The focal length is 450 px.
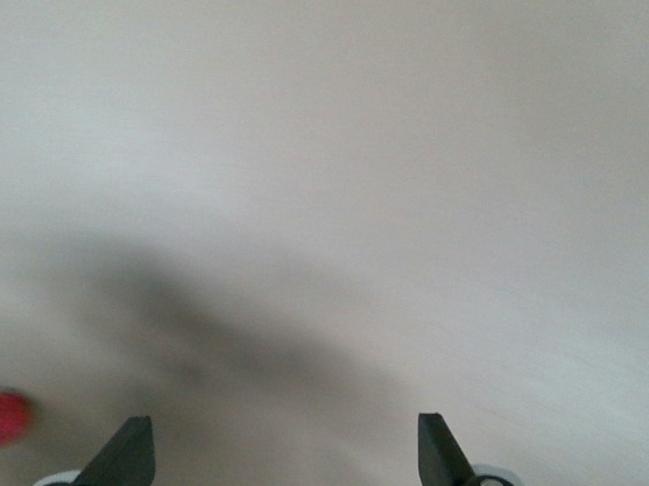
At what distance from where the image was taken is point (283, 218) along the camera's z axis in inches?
10.09

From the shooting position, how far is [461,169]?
249 millimetres

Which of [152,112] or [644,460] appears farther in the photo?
[152,112]

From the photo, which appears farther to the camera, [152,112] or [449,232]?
[152,112]

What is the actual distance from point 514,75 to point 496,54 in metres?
0.016

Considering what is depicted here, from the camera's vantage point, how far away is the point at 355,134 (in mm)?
259

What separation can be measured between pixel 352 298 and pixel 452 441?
123 mm

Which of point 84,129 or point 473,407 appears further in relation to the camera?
point 84,129

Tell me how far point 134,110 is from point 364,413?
226mm

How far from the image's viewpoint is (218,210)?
26.2cm

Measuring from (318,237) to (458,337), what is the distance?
92 millimetres

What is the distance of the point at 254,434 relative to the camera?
240 millimetres

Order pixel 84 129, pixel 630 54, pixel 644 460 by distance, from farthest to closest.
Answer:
pixel 84 129 → pixel 630 54 → pixel 644 460

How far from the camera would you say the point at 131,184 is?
0.893 ft

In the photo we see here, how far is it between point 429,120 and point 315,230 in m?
0.088

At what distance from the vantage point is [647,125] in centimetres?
24.0

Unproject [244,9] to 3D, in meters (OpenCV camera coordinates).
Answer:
(-0.050, -0.144, 0.281)

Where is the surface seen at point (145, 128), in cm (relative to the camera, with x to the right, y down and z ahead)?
(-11.1, -7.0, 27.7)

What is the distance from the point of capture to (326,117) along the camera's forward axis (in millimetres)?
263

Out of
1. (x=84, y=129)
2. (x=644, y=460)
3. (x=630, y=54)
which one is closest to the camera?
(x=644, y=460)

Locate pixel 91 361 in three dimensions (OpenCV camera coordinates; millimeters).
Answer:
(-136, 69, 257)

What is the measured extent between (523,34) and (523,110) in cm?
4.4

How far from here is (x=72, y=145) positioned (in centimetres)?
28.2
